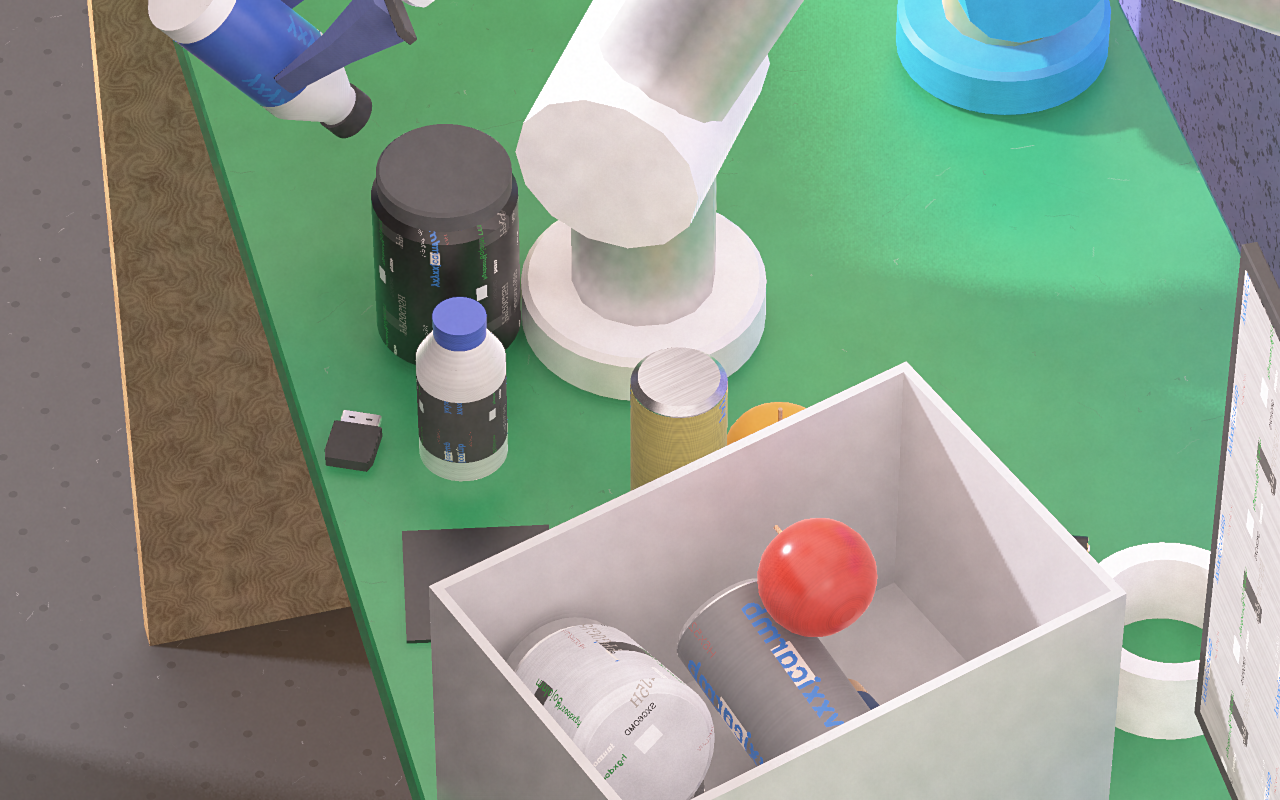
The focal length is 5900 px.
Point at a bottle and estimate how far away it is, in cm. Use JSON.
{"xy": [461, 394], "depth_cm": 328.4}
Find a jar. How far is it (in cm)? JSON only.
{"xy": [444, 233], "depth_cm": 331.5}
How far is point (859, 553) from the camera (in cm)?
307.2
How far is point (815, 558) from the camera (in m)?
3.062
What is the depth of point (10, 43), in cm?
489.4
